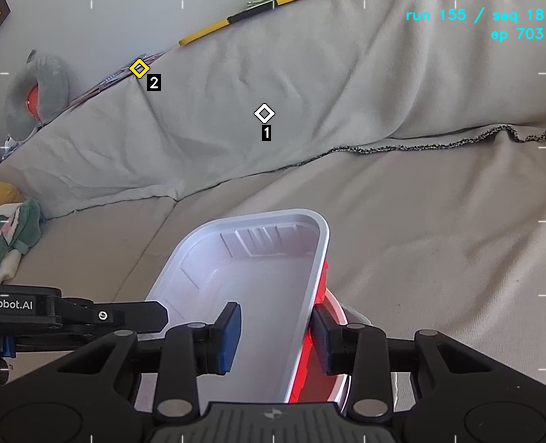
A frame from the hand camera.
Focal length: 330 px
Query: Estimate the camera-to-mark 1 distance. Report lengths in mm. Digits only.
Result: 585
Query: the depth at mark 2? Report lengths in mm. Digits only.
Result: 632
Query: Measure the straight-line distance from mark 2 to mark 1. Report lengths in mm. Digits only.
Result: 315
